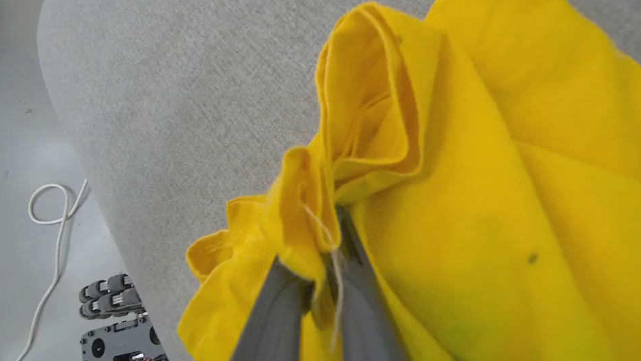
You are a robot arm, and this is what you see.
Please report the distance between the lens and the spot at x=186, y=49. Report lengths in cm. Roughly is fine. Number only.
17
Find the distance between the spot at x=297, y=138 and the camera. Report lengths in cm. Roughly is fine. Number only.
14
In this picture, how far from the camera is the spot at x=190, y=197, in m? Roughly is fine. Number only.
0.16
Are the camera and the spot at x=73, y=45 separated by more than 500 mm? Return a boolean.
False
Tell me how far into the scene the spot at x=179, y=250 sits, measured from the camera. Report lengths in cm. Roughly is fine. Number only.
16
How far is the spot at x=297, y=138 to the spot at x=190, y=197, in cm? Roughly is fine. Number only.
6
